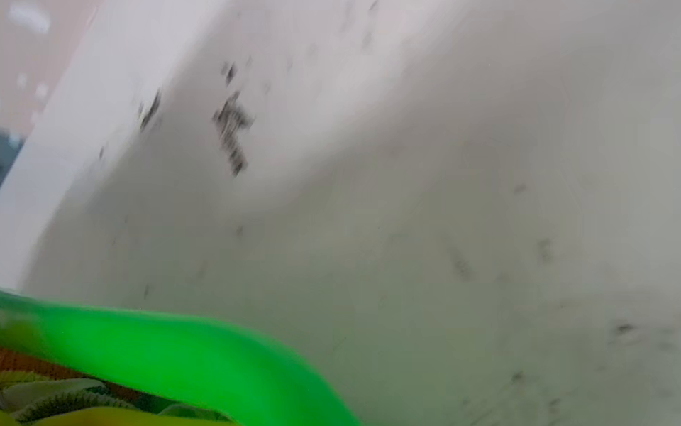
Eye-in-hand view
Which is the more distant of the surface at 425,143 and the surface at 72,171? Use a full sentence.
Between the surface at 425,143 and the surface at 72,171, the object deeper in the scene is the surface at 72,171.
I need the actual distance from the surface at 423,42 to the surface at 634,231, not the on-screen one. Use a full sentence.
A straight line from the surface at 423,42 to the surface at 634,231 would be 11.6 centimetres long.
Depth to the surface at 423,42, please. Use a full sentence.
The surface at 423,42 sits 21.1 centimetres from the camera.
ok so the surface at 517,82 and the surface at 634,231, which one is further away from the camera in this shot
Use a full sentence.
Comparing the surface at 517,82 with the surface at 634,231, the object at greater depth is the surface at 517,82.
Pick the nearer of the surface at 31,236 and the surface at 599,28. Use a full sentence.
In the comparison between the surface at 31,236 and the surface at 599,28, the closer to the camera is the surface at 599,28.
